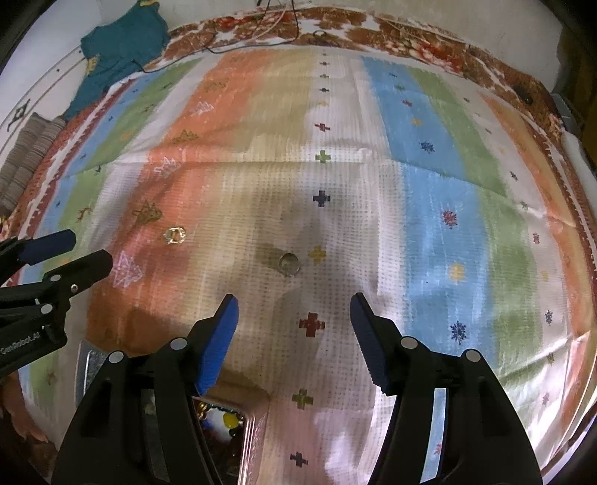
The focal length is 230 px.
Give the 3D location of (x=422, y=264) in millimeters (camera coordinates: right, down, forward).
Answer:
(113, 19, 186)

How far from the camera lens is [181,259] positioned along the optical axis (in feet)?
0.642

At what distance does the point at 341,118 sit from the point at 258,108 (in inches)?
4.65

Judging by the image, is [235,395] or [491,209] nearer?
[235,395]

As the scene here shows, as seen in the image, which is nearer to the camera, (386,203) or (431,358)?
(431,358)

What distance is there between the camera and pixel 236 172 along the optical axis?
0.763ft

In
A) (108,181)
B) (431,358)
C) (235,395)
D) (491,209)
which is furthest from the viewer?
(108,181)

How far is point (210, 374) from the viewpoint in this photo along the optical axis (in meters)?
0.068

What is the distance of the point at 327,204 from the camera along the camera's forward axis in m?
0.211

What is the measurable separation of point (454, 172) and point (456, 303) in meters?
0.166

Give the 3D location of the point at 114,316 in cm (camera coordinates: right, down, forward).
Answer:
(-18.1, 7.2, 16.5)

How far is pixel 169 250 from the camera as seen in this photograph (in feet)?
0.652

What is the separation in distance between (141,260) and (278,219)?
0.483 feet

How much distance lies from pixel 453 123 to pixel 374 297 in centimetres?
33.5

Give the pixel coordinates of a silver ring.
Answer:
[289,262]

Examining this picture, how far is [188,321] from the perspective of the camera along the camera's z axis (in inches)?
6.80

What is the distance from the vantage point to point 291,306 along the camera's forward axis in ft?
0.581

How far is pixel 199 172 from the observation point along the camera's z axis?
236mm
